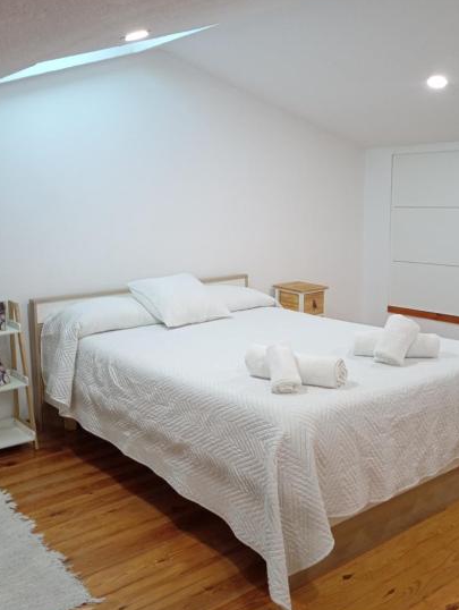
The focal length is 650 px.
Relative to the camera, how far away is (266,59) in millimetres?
4047

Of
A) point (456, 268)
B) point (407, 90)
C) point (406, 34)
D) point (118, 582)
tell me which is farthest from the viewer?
point (456, 268)

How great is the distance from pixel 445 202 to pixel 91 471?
337cm

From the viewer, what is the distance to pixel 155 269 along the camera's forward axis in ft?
14.2

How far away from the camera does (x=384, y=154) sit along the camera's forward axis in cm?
543

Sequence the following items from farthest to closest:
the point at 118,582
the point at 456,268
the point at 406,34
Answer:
1. the point at 456,268
2. the point at 406,34
3. the point at 118,582

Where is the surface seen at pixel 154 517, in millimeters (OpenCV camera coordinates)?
(-337, 954, 2907)

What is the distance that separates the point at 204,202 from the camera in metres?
4.54

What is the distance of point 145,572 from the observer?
8.22 ft

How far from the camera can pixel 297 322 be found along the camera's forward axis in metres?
3.90

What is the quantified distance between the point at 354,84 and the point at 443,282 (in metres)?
1.80

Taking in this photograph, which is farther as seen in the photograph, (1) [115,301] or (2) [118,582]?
(1) [115,301]

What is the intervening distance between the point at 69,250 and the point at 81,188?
382 millimetres

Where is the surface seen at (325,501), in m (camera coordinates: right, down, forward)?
(0.35, 0.71, 2.37)

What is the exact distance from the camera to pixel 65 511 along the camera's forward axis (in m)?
2.96

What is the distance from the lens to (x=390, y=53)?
3666 millimetres

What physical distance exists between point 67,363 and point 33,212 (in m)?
0.94

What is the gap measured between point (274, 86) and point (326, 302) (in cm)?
190

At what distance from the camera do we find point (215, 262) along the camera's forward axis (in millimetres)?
4671

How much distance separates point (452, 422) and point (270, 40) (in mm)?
2376

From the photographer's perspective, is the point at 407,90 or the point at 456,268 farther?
the point at 456,268

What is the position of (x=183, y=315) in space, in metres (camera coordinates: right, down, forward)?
(-0.27, 0.06, 3.78)

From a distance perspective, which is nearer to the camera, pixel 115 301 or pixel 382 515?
pixel 382 515
